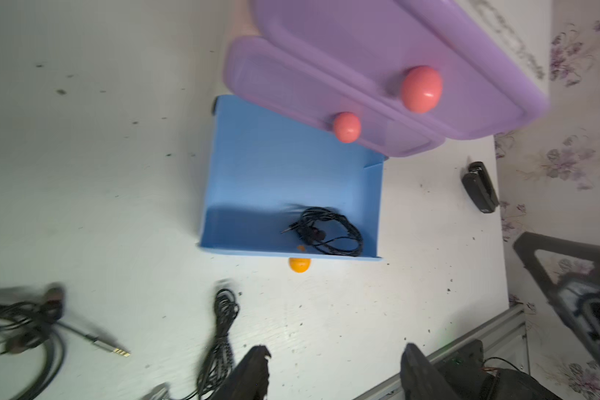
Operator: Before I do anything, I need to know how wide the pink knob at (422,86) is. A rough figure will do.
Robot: 2 cm
